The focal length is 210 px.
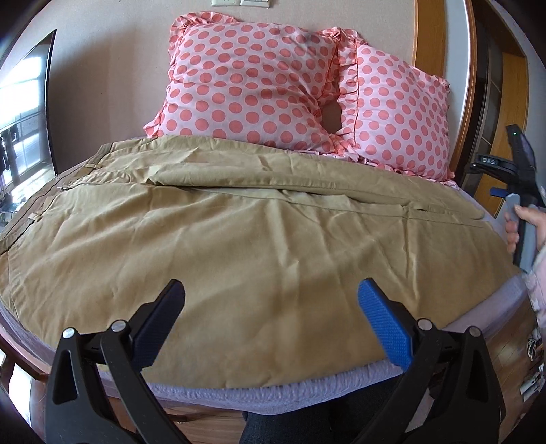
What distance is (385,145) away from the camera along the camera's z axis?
0.437 m

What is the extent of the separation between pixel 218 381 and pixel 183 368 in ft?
0.070

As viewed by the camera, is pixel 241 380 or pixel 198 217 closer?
pixel 241 380

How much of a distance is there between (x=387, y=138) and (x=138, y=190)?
526 mm

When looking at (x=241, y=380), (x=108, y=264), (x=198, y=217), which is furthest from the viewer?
(x=198, y=217)

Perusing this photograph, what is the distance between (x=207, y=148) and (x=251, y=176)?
0.196 m

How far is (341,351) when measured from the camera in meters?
0.109

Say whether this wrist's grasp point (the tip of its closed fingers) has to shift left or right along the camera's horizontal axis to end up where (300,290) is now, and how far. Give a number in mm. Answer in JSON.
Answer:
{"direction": "right", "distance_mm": 21}

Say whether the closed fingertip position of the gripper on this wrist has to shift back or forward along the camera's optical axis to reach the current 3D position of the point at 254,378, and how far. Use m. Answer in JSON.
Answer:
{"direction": "back", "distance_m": 0.040}

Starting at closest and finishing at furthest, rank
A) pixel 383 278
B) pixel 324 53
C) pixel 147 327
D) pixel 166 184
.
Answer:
pixel 147 327, pixel 383 278, pixel 166 184, pixel 324 53

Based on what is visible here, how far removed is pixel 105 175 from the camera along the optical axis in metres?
0.228

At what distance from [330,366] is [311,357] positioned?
0.013 m

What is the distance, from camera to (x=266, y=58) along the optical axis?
0.385m

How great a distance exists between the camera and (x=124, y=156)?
0.325 metres

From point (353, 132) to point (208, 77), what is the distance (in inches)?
15.07

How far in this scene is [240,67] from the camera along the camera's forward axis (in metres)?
0.383

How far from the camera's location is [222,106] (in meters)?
0.383

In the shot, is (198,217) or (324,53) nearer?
(198,217)

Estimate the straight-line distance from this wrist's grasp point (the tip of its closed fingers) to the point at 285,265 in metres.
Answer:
0.037

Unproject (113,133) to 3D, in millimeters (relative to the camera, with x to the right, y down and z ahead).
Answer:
(-555, -312, 521)

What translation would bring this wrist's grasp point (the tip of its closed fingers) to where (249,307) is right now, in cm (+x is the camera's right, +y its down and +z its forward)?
(-1.5, 2.1, 0.1)

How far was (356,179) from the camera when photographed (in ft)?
1.112

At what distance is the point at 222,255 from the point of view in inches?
6.54

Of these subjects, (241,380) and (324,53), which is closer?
(241,380)

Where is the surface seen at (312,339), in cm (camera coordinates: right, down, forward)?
(2.5, 7.3, 11.6)

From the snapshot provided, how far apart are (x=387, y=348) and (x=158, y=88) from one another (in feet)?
2.404

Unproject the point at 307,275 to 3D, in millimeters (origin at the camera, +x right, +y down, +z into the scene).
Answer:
(27, 41, 160)
